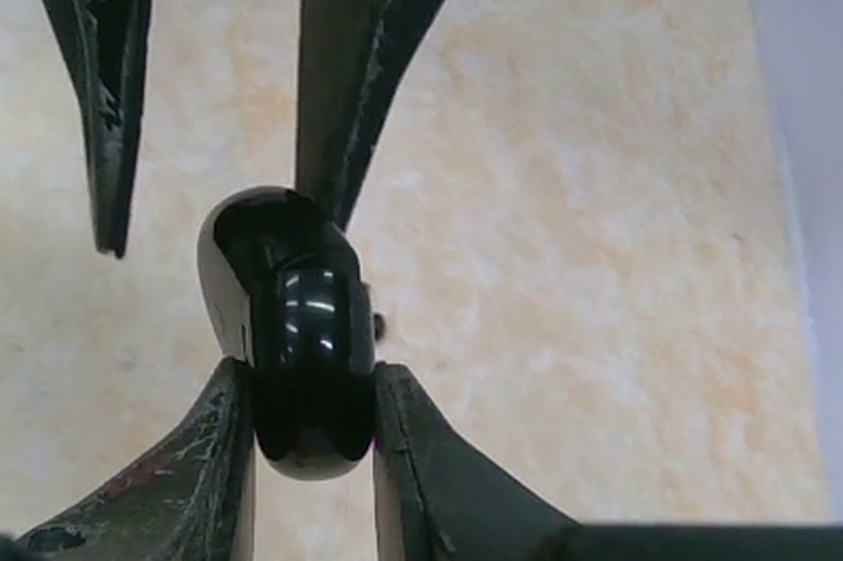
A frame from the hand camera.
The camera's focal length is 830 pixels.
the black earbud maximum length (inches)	1.9
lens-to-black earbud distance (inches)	5.0
